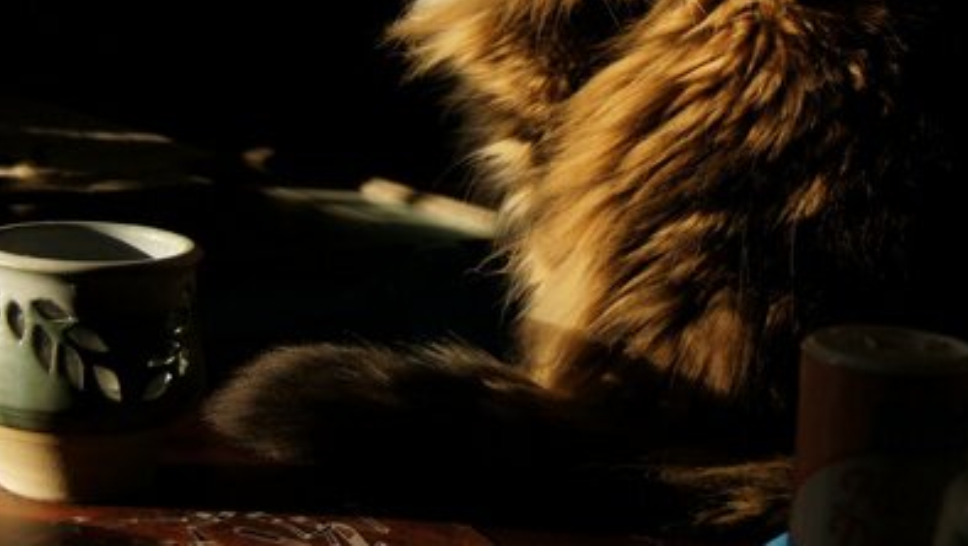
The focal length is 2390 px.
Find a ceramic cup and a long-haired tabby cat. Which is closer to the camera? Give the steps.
Ceramic cup: pixel (77, 352), depth ≈ 81.9 cm
Long-haired tabby cat: pixel (608, 121), depth ≈ 116.3 cm
Comparison: 81.9 < 116.3
Closer: ceramic cup
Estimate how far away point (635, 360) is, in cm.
107.9
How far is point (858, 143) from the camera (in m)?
1.083
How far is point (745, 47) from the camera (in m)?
1.137
